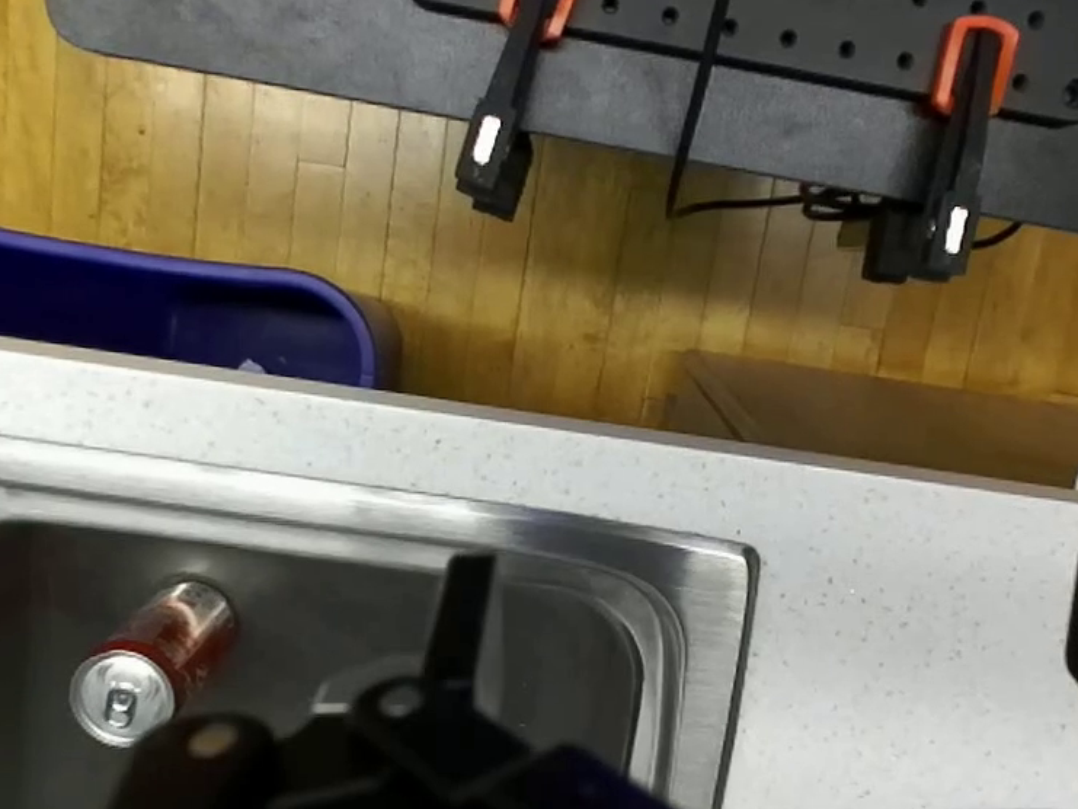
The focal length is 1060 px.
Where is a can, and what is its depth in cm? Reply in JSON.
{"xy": [169, 648], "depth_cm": 56.9}
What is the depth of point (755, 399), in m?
1.098
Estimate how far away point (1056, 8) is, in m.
0.452
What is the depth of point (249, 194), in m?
1.303
